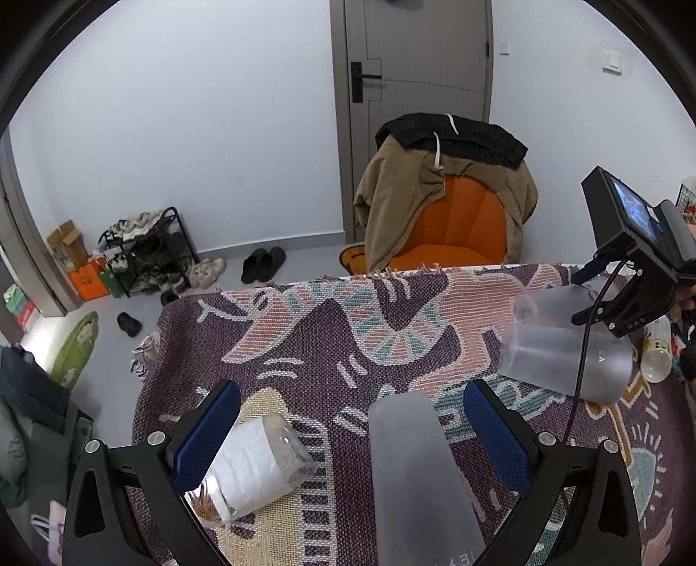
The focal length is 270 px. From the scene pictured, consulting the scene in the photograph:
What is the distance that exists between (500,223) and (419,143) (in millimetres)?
375

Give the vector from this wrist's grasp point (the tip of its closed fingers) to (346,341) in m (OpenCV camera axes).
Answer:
(-0.003, 0.008, 0.160)

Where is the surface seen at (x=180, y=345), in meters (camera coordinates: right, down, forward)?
(-0.192, 0.049, 0.257)

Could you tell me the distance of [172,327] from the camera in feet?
0.848

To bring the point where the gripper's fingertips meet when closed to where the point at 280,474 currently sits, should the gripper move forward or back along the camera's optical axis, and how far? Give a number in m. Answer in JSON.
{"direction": "forward", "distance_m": 0.019}

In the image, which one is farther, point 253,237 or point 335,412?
point 253,237

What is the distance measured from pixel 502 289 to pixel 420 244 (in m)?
0.663

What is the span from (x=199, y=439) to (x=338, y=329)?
0.229 metres

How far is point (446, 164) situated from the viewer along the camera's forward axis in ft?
2.438

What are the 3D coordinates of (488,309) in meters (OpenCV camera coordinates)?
(0.172, 0.009, 0.304)

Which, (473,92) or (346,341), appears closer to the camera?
(346,341)

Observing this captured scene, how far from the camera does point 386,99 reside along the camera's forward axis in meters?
1.095

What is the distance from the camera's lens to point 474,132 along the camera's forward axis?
67.6 cm

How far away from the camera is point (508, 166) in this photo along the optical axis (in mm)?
666

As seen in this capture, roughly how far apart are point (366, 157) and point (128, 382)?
1.812 metres

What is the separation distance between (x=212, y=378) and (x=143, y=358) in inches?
5.49

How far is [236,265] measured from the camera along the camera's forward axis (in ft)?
5.342

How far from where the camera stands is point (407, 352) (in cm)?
28.1

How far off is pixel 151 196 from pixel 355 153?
1285 mm

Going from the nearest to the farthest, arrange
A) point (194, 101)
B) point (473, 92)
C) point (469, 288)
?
point (469, 288) → point (194, 101) → point (473, 92)

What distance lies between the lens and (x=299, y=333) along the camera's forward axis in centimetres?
29.4

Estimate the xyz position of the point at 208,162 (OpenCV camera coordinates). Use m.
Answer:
(-0.797, -0.785, 1.200)

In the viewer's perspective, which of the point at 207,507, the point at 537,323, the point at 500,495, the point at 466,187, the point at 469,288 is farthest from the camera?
the point at 466,187

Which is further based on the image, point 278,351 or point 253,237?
point 253,237

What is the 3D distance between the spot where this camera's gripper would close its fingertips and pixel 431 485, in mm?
98

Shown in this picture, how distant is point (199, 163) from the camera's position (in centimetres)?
119.1

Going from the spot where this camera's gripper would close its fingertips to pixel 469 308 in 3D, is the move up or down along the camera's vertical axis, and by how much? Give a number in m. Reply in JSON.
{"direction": "up", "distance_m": 0.028}
